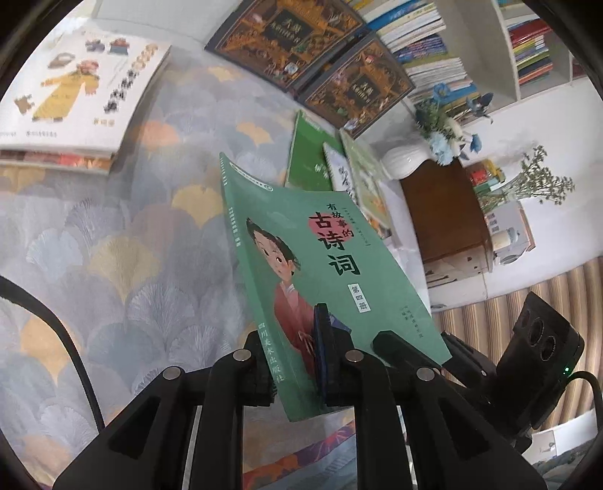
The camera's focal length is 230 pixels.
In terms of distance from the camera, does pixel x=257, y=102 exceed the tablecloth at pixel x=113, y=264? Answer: yes
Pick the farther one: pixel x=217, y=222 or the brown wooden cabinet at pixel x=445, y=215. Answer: In terms of distance to the camera, between pixel x=217, y=222 and the brown wooden cabinet at pixel x=445, y=215 the larger belongs to the brown wooden cabinet at pixel x=445, y=215.
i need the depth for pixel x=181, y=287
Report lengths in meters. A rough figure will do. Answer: Pixel x=181, y=287 lies at roughly 0.17 meters from the camera.
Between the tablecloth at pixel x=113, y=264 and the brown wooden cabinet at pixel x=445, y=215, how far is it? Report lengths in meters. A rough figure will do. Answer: Taking depth into account, the brown wooden cabinet at pixel x=445, y=215 and the tablecloth at pixel x=113, y=264 are 0.76 meters apart.
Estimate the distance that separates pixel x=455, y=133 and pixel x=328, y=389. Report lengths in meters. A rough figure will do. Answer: The straight-line distance between pixel x=455, y=133 and pixel x=328, y=389 is 0.70 meters.
